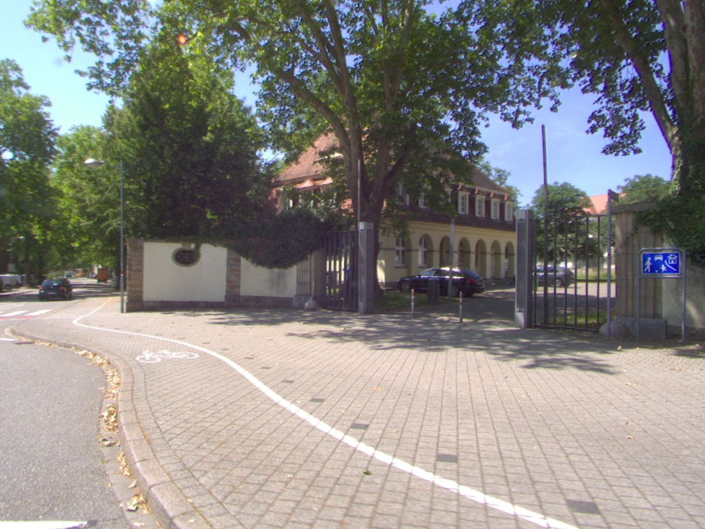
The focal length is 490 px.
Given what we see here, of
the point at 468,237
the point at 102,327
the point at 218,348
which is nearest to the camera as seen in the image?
the point at 218,348

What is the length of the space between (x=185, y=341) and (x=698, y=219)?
10.9 metres

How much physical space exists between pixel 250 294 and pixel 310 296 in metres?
2.86

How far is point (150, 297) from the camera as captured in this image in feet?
61.9

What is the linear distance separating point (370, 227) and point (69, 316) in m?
11.6

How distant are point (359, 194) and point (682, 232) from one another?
11.4m

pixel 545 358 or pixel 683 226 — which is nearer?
pixel 545 358

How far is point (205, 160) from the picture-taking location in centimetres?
2122

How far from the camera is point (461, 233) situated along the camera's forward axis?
35.0 m

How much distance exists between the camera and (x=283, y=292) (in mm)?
18747

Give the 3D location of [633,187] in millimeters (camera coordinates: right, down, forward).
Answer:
(26529, -7095, 49543)

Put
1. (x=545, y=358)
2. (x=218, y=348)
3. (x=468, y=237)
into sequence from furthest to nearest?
(x=468, y=237) > (x=218, y=348) > (x=545, y=358)

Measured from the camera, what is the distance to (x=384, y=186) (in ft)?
67.3

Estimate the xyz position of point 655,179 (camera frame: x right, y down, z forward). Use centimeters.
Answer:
(2805, -759, 4867)

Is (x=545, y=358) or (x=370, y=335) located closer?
(x=545, y=358)

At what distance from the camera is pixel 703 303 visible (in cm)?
1078

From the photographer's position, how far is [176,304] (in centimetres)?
1916

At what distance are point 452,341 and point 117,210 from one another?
643 inches

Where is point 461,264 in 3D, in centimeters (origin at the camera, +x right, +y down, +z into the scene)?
(859, 2, 4000)

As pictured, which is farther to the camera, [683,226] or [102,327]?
[102,327]

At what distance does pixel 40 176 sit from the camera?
122 feet

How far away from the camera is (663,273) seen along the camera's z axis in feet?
34.4

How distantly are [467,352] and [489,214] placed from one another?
31.1 meters
